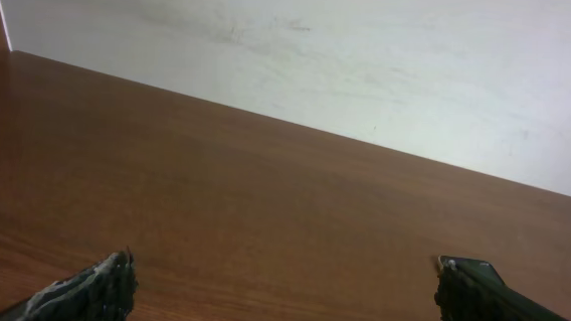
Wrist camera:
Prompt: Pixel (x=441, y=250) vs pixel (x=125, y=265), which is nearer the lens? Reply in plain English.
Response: I'd say pixel (x=125, y=265).

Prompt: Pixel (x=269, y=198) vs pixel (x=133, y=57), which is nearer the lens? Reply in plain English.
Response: I'd say pixel (x=269, y=198).

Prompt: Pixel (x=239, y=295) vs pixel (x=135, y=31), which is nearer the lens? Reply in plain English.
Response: I'd say pixel (x=239, y=295).

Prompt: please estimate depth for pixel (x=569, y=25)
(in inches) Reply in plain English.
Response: Its depth is about 19.4 in.

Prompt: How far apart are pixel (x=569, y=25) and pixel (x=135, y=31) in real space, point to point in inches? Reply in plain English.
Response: Estimated: 28.1 in.

